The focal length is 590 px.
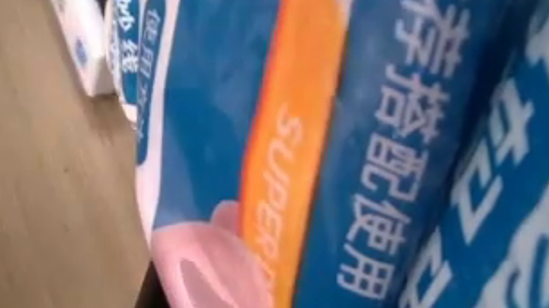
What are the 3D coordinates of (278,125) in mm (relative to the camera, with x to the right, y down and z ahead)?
(0, -3, 61)

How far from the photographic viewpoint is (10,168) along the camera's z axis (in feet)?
1.12

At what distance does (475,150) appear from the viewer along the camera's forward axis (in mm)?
55

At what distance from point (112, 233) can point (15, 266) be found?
0.06 m

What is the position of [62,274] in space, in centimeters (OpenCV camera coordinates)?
(-12.4, 7.0, 32.8)

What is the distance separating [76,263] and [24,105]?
107 millimetres

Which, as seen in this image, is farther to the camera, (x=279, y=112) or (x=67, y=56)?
(x=67, y=56)

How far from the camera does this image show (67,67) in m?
0.38

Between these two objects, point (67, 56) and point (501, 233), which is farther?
point (67, 56)

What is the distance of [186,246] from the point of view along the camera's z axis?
75 mm

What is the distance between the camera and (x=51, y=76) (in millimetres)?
375

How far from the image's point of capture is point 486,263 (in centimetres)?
5.4

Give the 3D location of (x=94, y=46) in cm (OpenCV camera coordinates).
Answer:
(-10.8, -6.5, 35.1)

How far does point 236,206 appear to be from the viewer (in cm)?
6.8

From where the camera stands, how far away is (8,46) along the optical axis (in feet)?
1.22

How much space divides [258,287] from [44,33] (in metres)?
0.36

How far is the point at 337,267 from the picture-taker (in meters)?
0.06

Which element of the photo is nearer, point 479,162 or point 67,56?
point 479,162

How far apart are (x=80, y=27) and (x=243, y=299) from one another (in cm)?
31.6
